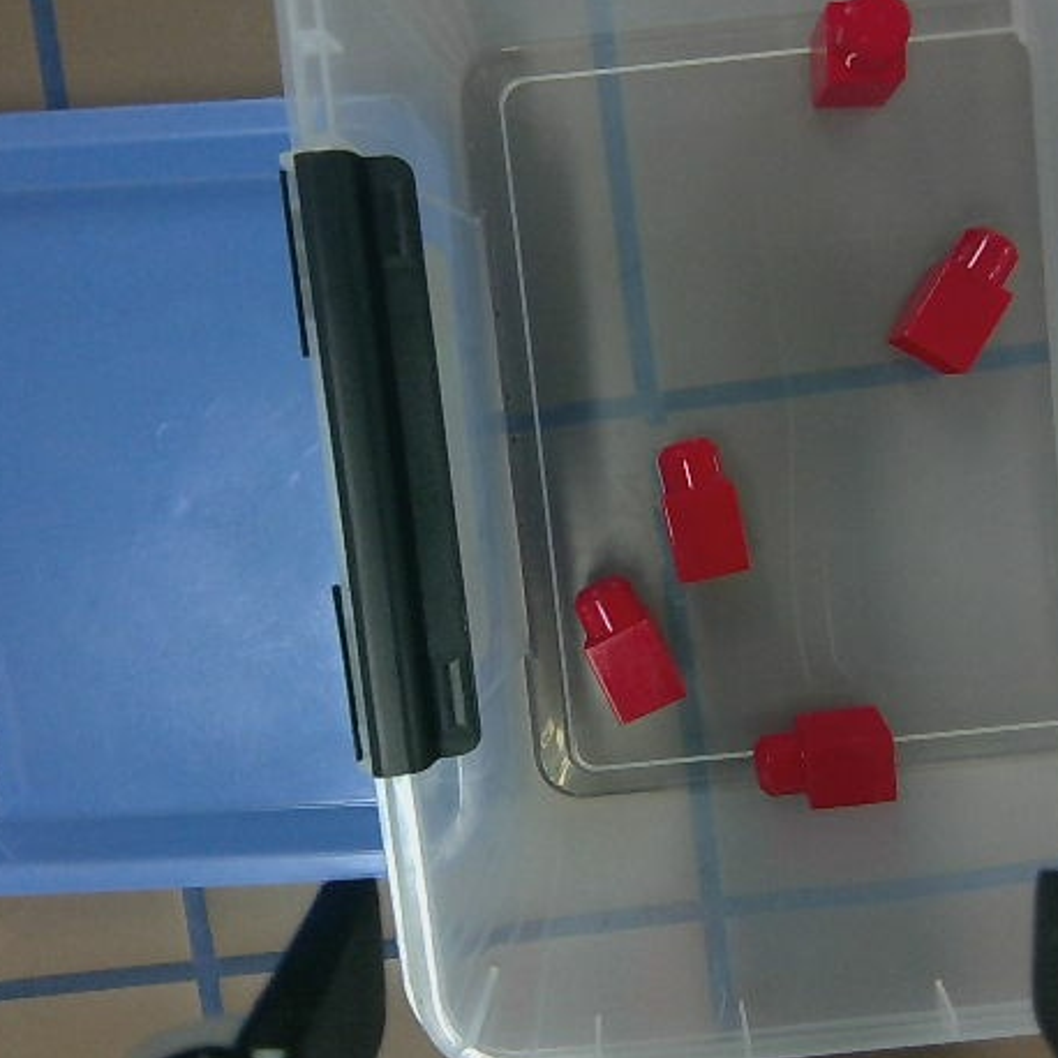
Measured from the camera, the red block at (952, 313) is 42.8 cm away.
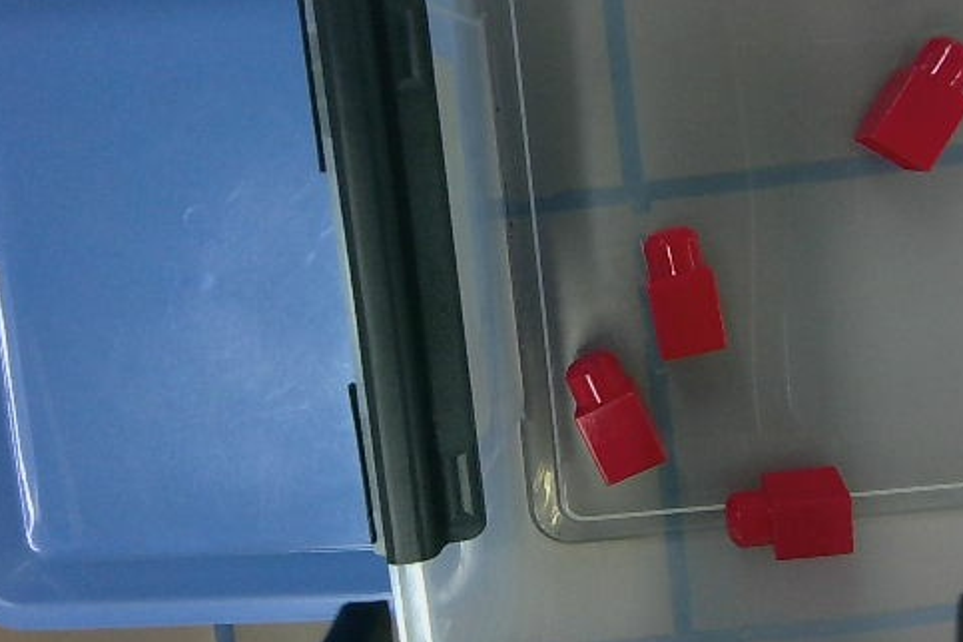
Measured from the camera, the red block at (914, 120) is 40.3 cm away.
